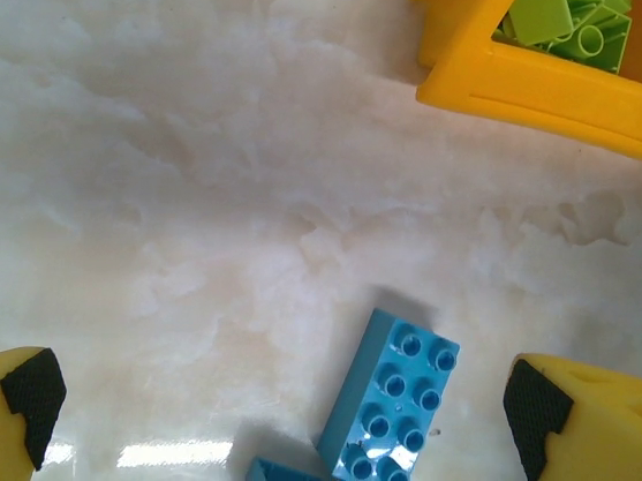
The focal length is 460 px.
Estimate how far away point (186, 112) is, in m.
0.18
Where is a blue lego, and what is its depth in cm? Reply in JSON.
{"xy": [390, 399], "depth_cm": 17.3}
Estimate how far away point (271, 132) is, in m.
0.18
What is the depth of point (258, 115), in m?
0.18
